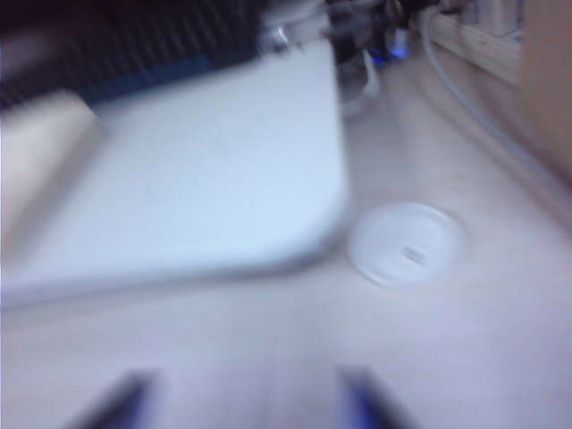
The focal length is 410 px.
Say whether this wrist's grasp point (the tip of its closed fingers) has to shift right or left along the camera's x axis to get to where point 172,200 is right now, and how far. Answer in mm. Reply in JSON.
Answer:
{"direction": "left", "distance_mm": 77}

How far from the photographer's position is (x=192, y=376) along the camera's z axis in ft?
0.817

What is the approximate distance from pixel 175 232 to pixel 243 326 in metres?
0.076

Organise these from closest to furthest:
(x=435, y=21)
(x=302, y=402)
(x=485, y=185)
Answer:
(x=302, y=402) → (x=485, y=185) → (x=435, y=21)

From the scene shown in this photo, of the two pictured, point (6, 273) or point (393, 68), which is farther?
point (393, 68)

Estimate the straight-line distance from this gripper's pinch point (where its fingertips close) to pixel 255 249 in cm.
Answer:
14.0

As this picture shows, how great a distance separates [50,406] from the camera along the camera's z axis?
267mm

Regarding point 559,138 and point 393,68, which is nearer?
point 559,138

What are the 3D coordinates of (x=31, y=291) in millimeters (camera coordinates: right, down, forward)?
(-189, 57, 298)

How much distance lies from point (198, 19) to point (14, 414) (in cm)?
42.2

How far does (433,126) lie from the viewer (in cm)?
35.1

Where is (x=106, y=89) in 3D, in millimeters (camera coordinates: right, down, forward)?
(-214, -144, 475)

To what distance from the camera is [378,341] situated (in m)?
0.227

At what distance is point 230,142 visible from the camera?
1.076ft

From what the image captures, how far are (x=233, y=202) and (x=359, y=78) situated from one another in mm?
248

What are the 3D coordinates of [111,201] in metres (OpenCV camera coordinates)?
(-0.142, -0.009, 0.323)

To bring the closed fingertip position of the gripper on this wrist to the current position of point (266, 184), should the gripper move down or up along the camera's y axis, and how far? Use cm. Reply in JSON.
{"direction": "up", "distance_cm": 5.6}

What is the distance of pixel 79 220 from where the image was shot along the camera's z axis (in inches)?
12.54

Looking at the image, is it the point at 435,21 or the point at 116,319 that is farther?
the point at 435,21

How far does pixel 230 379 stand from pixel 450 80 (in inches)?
12.87

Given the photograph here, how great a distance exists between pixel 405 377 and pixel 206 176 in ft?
0.622

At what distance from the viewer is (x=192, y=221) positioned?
0.885 feet

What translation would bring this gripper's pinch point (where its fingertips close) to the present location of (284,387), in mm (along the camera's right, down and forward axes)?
(5, 59, 129)

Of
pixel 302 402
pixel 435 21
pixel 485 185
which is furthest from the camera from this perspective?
pixel 435 21

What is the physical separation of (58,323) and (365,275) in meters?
0.244

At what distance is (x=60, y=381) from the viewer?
0.917ft

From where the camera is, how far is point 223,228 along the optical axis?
0.833 ft
